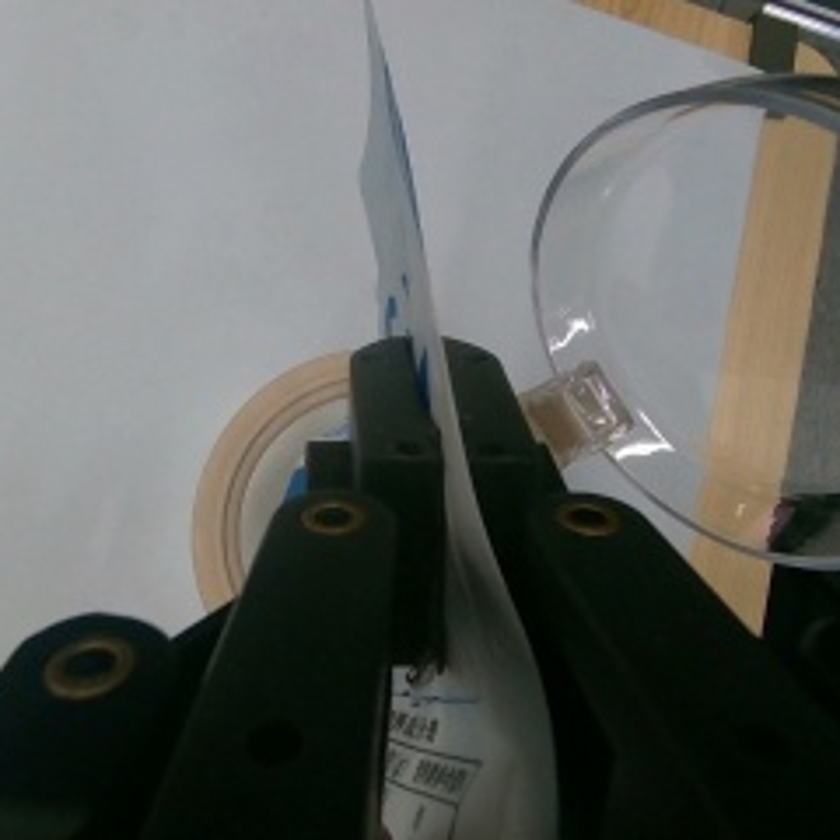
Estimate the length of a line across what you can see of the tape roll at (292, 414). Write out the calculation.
Actual size ≈ 5.3 cm
Edge pixels: (196, 566), (331, 353)
Size in the image = √((331 − 196)² + (566 − 353)²) = 252 px
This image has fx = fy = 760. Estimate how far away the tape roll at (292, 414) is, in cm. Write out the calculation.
Depth = focal length × actual size ÷ size in the image = 760 × 5.3 ÷ 252 = 16.0 cm
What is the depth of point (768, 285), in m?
0.309
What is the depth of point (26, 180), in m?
0.257
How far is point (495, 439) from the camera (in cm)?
9.5
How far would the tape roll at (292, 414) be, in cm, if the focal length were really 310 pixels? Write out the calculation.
Depth = focal length × actual size ÷ size in the image = 310 × 5.3 ÷ 252 = 6.5 cm
